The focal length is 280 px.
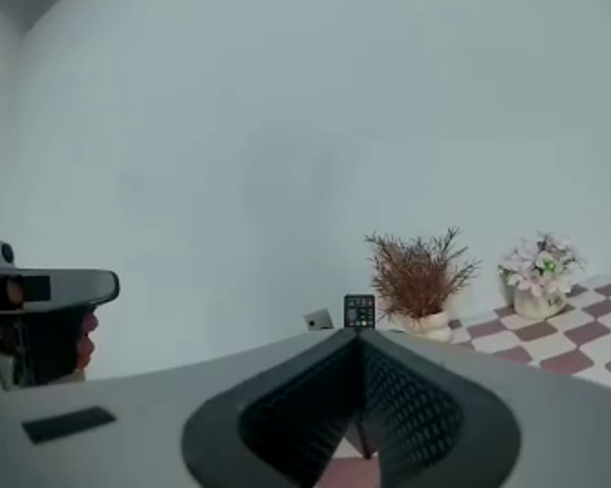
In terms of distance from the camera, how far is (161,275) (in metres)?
0.88

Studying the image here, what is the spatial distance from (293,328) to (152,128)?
0.77 metres

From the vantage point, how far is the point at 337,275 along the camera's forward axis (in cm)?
72.6

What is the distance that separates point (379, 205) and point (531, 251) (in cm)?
37.3

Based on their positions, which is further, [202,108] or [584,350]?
[202,108]

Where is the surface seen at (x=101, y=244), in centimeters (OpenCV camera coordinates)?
(-76.2, 2.2, 95.7)

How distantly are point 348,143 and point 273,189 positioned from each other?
0.24 meters

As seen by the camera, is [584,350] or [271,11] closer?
[584,350]

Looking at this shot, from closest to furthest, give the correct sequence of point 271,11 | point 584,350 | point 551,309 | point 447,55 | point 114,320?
point 584,350, point 551,309, point 447,55, point 271,11, point 114,320

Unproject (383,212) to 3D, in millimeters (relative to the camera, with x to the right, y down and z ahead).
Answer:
(194, -76, 671)

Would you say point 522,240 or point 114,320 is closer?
point 522,240

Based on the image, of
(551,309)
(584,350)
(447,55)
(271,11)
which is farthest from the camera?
(271,11)

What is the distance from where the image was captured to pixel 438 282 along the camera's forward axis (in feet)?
1.80

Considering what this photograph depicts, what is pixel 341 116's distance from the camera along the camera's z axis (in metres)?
0.67

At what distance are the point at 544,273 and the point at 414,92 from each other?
53.8 cm

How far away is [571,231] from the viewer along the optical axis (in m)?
0.54

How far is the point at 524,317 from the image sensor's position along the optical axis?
20.98 inches

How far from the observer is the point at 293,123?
70.4 centimetres

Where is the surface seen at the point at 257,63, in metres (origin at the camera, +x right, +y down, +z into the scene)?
(-0.160, -0.521, 0.711)

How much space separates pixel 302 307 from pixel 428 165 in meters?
0.51

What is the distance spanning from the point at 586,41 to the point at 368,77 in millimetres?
718

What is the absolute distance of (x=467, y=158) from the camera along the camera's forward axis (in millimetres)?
594

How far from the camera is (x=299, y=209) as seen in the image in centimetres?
73.0
